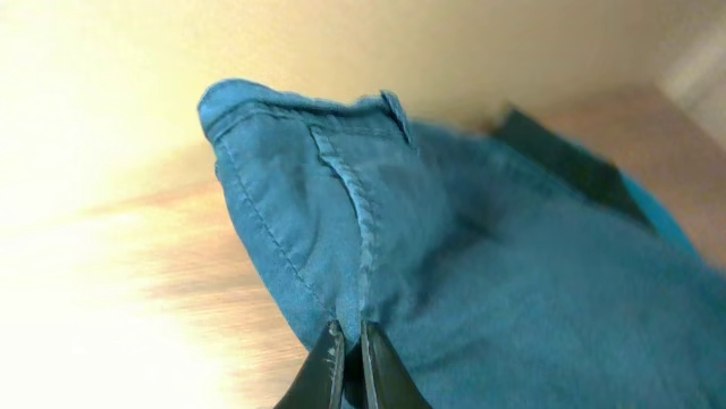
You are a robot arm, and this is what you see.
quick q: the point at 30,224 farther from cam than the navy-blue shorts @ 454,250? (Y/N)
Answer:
Y
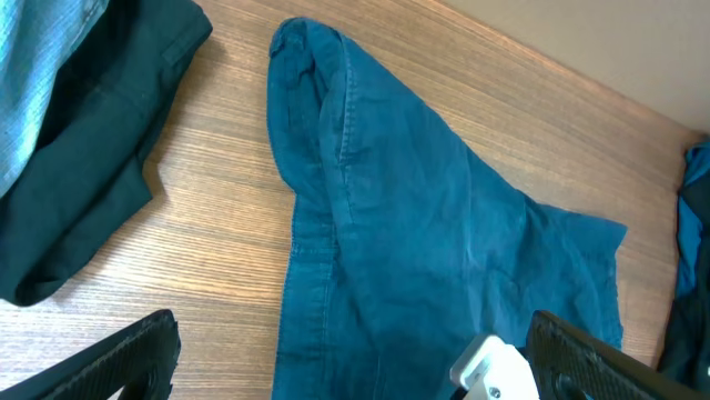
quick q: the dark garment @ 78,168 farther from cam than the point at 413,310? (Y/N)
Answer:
N
